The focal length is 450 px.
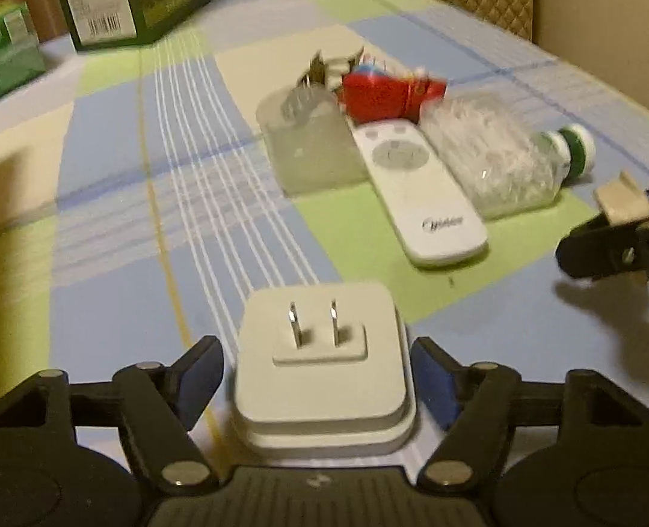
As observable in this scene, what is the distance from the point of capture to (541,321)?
0.182 m

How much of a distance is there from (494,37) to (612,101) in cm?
15.0

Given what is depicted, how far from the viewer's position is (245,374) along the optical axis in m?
0.138

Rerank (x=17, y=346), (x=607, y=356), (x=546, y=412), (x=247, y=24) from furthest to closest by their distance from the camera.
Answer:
(x=247, y=24)
(x=17, y=346)
(x=607, y=356)
(x=546, y=412)

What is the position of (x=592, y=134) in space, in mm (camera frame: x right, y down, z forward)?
(197, -92, 278)

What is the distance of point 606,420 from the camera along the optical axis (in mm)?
74

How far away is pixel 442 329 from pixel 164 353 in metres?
0.120

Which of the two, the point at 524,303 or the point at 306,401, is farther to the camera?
the point at 524,303

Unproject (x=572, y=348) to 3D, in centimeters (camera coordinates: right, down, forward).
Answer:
(10.7, 3.8, 17.1)

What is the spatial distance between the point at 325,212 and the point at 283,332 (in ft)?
0.352

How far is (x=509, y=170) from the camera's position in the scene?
0.214m

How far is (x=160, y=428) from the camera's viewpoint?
2.85 inches

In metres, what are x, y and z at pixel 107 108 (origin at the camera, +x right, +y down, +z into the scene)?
(-0.193, -0.136, 0.350)

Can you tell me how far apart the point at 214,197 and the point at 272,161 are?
41mm

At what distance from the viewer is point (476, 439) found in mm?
70

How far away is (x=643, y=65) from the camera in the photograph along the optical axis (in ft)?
2.113

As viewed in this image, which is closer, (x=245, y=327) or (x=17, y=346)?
(x=245, y=327)

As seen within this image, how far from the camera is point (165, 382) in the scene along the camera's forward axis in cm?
9.9

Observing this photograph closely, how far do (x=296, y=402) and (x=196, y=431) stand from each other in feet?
0.168

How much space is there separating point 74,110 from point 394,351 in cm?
37.2

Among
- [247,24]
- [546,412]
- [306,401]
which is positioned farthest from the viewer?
[247,24]

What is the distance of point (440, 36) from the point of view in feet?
1.317

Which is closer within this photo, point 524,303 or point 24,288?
point 524,303
